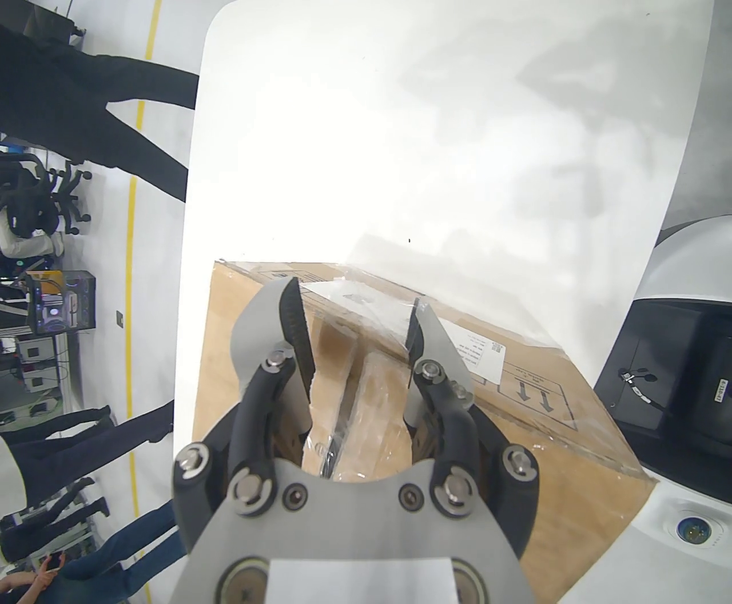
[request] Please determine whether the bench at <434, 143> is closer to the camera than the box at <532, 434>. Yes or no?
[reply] no
